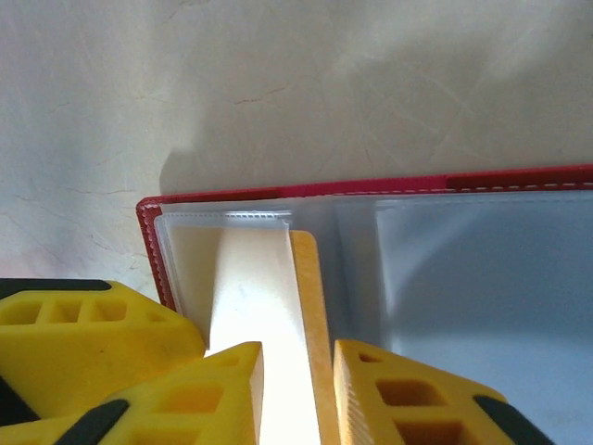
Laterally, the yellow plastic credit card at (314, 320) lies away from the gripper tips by 0.4 centimeters to the right.
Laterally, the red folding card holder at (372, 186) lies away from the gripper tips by 1.9 centimeters to the right.
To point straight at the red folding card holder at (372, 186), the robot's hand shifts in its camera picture up.
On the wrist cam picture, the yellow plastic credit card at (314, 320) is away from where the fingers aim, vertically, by 0.8 centimeters up.
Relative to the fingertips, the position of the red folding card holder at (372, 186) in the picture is higher.
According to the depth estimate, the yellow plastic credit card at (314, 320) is 9.5 centimeters from the camera.
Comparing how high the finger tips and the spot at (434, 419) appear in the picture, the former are higher.
